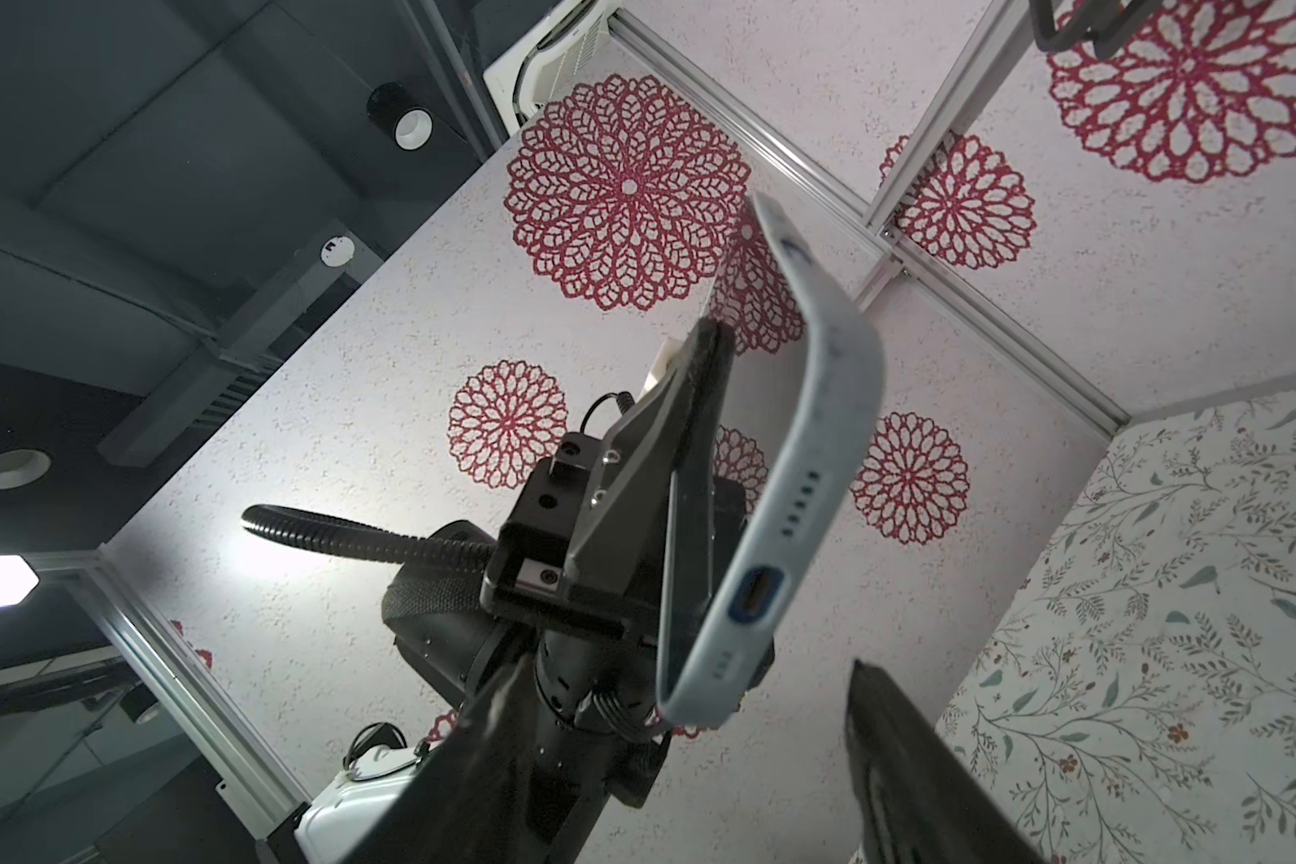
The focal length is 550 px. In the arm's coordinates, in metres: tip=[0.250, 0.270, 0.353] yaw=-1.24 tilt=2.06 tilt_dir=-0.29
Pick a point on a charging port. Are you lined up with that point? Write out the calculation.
Charging port: pixel (760, 584)
Where the gripper would land if lowered vertically: (688, 697)
Gap right in the image ≈ 0.020 m
Gap up in the image ≈ -0.023 m (measured parallel to the ground, though from here the point appears above the landing spot)
Image right, in the arm's axes = (cos(yaw), sin(yaw)) = (cos(-1.24), sin(-1.24)) = (0.325, -0.946)
Image up, in the arm's axes = (-sin(yaw), cos(yaw)) = (0.946, 0.325)
Move = gap right · image right + gap up · image up = 0.020 · (0.325, -0.946) + (-0.023) · (0.946, 0.325) = (-0.015, -0.026) m
New position = tip + move = (0.250, 0.270) + (-0.015, -0.026) = (0.235, 0.244) m
Length of the move = √((-0.015)² + (-0.026)²) = 0.030 m
Lined up (within 0.02 m)? 0.030 ≥ 0.02, so no
